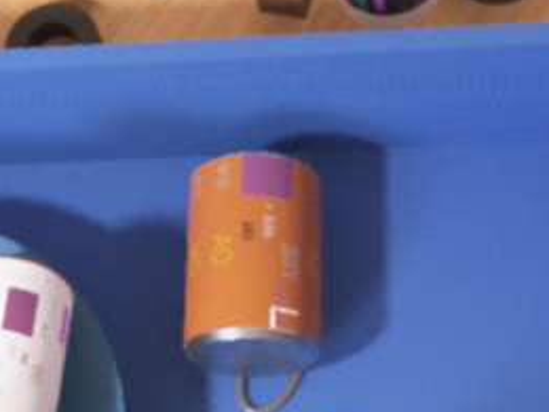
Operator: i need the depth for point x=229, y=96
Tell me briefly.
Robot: 956 mm from the camera.
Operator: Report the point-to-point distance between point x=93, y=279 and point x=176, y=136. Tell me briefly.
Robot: It's about 97 mm.
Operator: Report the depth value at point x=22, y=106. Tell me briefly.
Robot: The depth is 971 mm.
